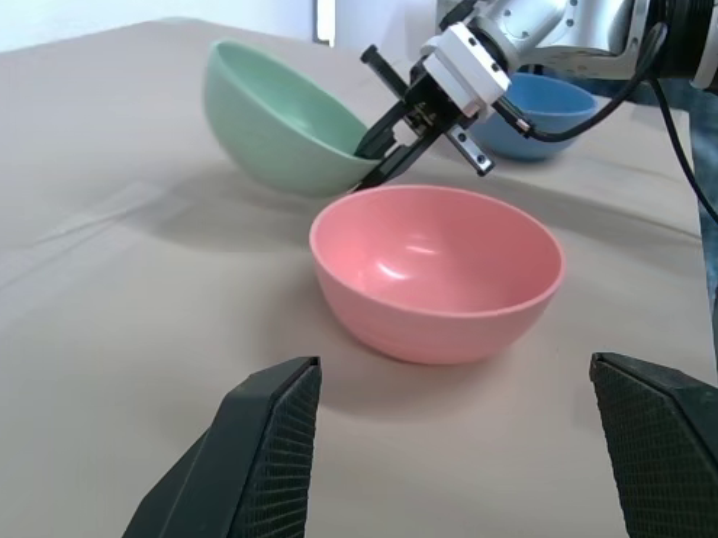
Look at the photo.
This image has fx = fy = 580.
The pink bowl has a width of 12 centimetres.
